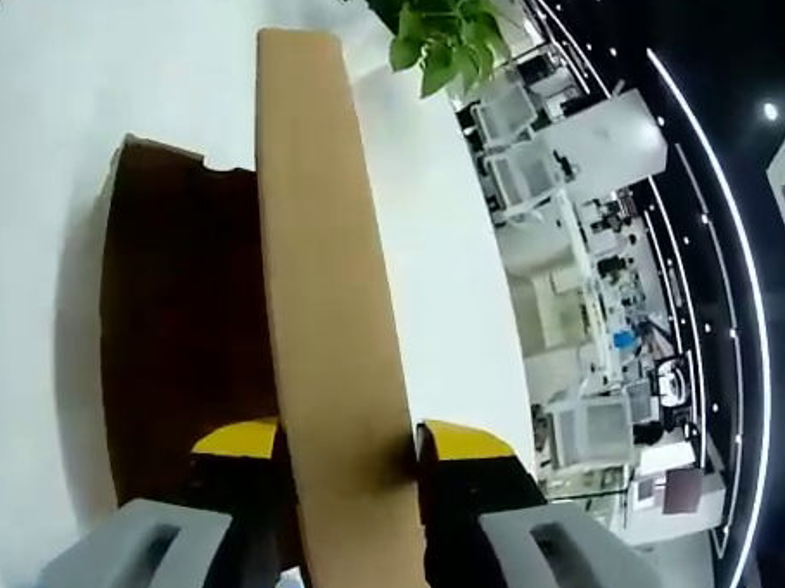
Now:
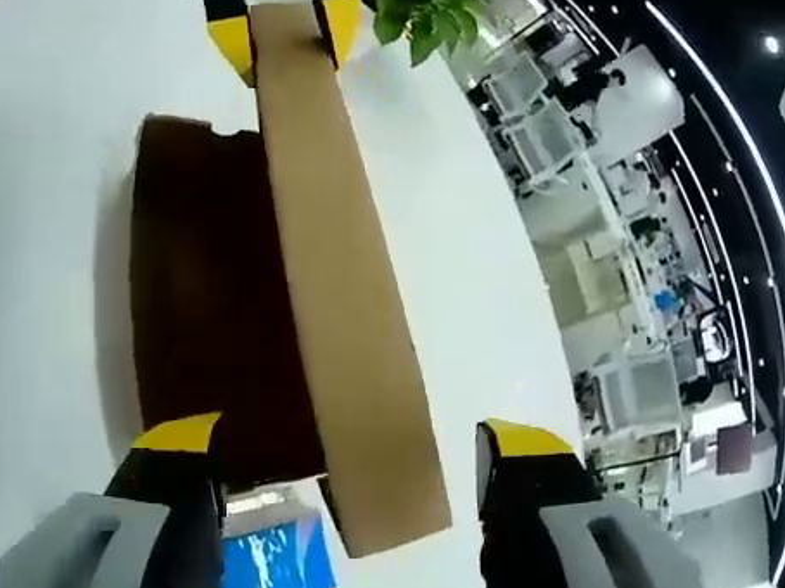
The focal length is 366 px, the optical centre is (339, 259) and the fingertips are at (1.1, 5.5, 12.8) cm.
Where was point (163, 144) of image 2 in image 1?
[145, 171]
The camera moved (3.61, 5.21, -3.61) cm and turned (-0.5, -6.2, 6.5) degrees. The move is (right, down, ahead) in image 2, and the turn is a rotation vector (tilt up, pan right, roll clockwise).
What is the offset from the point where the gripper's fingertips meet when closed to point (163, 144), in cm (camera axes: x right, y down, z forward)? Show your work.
Same point in image 1: (145, 171)
Lens distortion: too large to triangulate
Depth ≈ 25.1 cm
Right of the camera ≈ -13.8 cm
Down from the camera ≈ -9.0 cm
Offset = (right, down, depth) - fingertips = (-13.8, -9.0, 25.1) - (1.1, 5.5, 12.8) = (-14.9, -14.5, 12.3) cm
If I closed now, would that point be between the fingertips? no
